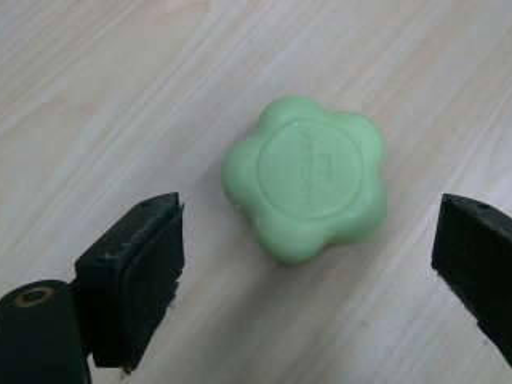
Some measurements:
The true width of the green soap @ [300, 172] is 5.8 centimeters.
